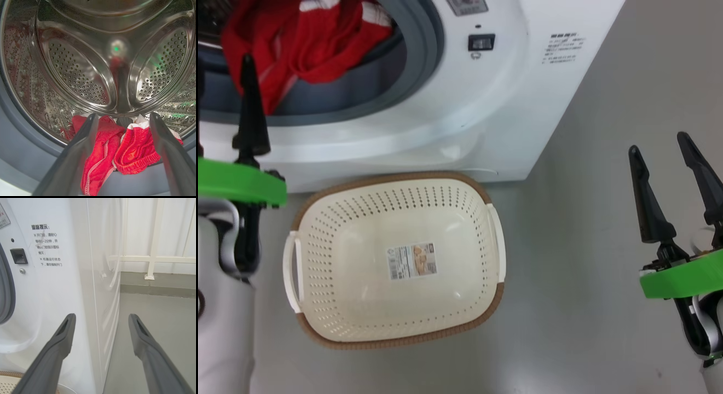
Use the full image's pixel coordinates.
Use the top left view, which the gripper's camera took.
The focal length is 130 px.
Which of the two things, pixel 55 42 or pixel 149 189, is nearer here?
pixel 149 189

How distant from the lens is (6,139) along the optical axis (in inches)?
6.57

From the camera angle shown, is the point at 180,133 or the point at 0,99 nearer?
the point at 0,99

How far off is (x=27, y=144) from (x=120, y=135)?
14.9 cm

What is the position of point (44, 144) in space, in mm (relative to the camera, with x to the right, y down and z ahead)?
(-79, 72, 219)

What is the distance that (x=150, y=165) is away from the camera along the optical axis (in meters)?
0.21

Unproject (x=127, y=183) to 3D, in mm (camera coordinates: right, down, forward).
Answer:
(46, 134, 202)

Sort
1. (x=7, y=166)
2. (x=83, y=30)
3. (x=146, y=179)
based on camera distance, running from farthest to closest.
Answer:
(x=83, y=30) → (x=146, y=179) → (x=7, y=166)

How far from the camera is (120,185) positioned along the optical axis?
7.94 inches

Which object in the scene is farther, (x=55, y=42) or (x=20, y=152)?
(x=55, y=42)

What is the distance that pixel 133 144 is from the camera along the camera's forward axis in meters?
0.22

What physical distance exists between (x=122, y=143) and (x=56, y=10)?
1.156 feet

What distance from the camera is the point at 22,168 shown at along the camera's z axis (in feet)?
0.55

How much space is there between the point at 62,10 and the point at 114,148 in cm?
35.3

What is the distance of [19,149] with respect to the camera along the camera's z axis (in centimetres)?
17.8

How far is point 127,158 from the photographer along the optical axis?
8.48 inches

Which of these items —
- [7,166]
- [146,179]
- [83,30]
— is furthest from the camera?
[83,30]

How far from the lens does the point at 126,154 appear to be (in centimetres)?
21.8

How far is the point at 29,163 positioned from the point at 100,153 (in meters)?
0.10

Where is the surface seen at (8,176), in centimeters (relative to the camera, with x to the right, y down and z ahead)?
(-9.8, 8.7, 16.2)

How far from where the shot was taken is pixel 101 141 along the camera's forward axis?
0.24 metres

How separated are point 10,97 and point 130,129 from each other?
0.18 meters
